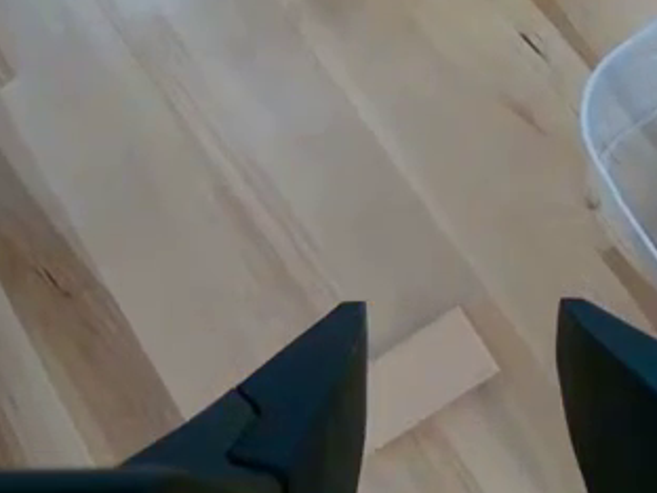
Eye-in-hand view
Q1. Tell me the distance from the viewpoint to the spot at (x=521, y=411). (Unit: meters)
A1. 0.264 m.

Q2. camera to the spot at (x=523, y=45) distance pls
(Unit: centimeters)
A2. 28.0 cm.

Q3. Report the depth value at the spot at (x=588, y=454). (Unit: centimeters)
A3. 8.9 cm.

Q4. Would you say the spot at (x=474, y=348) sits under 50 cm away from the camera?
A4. Yes.

